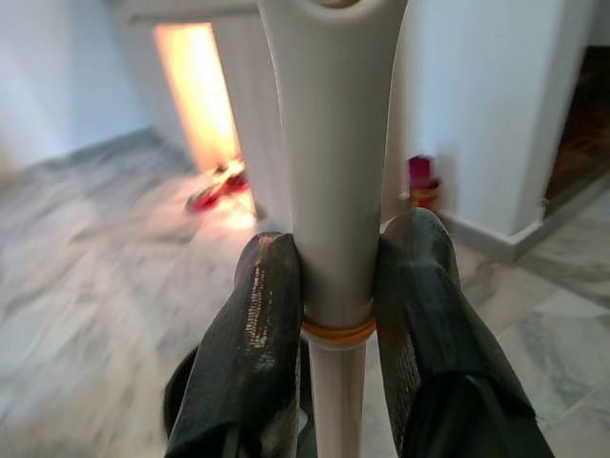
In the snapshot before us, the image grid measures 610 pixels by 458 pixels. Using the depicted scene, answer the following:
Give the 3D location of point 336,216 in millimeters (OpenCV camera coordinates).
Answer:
(6, -3, 83)

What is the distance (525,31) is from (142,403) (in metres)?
1.25

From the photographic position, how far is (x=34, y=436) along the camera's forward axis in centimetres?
91.1

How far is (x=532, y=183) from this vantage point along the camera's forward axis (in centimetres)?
103.6

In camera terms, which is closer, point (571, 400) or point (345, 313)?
point (345, 313)

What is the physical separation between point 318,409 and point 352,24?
11.8 cm

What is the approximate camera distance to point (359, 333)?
9.9 cm

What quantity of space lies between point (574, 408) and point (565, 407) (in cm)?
1.6

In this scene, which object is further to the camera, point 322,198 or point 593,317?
point 593,317

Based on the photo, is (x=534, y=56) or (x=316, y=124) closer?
(x=316, y=124)

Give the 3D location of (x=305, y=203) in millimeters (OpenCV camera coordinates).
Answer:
(-1, -5, 83)

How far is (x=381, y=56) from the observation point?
6.8 centimetres

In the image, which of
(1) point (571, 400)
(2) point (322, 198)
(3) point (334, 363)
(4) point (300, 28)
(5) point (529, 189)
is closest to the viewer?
(4) point (300, 28)

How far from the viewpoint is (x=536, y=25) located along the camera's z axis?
86.0 cm

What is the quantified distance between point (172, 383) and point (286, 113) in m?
0.70

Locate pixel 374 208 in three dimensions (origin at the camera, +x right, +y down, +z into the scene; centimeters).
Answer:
(1.5, -0.5, 8.8)

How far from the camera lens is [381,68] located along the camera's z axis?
0.07 m

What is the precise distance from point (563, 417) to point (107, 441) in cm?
100.1

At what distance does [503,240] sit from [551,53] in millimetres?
503

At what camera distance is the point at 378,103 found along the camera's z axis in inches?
2.89

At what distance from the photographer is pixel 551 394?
2.799ft

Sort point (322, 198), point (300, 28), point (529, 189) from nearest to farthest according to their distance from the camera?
point (300, 28)
point (322, 198)
point (529, 189)

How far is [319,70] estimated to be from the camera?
2.57 inches
